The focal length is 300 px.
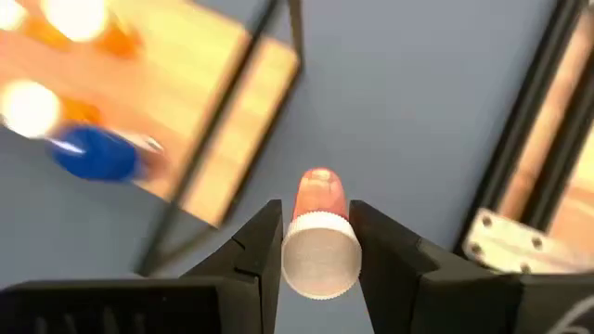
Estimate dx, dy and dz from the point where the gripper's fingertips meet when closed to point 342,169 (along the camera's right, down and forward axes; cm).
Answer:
(4.1, -1.5, 23.2)

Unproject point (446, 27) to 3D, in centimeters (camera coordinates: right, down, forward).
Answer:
(16.7, -15.4, 33.2)

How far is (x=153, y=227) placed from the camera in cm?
35.4

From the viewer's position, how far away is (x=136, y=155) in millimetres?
240

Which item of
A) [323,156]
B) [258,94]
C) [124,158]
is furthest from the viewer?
[323,156]

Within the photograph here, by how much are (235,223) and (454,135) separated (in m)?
0.264

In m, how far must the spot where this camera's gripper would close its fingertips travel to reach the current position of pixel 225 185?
0.206

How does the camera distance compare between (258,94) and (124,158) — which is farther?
(258,94)

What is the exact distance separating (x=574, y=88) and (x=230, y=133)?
0.358m

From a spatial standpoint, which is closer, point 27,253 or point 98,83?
point 98,83

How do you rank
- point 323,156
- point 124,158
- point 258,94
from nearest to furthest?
point 124,158 < point 258,94 < point 323,156

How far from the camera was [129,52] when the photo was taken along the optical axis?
0.983 ft

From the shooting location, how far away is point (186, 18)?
11.73 inches

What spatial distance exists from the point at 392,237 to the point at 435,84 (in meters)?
0.308

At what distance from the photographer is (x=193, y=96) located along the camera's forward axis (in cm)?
29.8

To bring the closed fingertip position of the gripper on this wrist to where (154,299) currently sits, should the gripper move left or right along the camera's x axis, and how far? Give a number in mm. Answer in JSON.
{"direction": "left", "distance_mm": 27}

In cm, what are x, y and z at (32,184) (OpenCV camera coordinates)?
(-32.8, 2.2, 37.2)

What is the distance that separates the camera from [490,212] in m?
0.311

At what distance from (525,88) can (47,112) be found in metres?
0.459

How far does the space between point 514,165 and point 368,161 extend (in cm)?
15.0

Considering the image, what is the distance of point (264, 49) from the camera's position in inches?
11.59

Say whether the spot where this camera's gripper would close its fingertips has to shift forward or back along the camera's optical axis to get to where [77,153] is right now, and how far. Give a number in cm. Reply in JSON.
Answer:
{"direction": "forward", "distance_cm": 10.2}

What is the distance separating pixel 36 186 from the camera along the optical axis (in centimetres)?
37.2

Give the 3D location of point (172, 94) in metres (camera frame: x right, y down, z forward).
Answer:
(-0.123, -0.072, 0.299)

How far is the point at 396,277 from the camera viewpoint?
0.071 metres

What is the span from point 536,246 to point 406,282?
33.3 cm

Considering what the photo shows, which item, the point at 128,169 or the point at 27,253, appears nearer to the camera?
the point at 128,169
